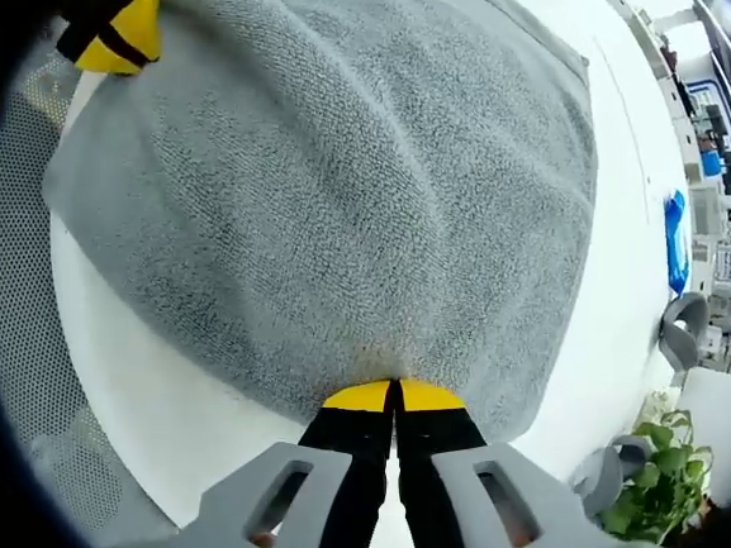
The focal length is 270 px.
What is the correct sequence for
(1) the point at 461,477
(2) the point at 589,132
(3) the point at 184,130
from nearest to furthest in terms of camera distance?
(1) the point at 461,477 → (3) the point at 184,130 → (2) the point at 589,132

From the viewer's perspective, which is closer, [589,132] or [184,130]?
[184,130]

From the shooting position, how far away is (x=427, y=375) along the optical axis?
12.0 centimetres

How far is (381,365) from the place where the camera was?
0.371 ft

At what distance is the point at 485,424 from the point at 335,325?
11.5cm

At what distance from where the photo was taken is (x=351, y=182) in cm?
10.0

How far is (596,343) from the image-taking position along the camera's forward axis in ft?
0.539

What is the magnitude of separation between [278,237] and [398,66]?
0.101 metres

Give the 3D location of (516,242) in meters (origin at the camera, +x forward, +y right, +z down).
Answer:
(0.125, 0.079, -0.016)

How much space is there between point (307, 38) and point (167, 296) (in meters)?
0.130

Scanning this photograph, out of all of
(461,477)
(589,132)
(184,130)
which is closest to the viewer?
(461,477)

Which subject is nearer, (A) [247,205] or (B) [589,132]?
(A) [247,205]

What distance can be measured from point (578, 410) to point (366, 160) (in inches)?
10.98

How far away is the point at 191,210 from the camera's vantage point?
9.1 cm

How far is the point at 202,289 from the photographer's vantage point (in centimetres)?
9.6

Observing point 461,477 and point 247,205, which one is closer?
point 461,477

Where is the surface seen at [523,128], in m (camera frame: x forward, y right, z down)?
(0.123, 0.094, -0.087)

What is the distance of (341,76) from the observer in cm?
9.2

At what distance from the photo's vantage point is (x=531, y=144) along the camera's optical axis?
0.410 ft

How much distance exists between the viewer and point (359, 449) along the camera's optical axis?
0.065 m

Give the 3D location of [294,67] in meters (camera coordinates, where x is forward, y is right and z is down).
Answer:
(0.086, -0.032, -0.087)

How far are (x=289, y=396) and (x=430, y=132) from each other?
0.137 m

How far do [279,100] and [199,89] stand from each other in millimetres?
45
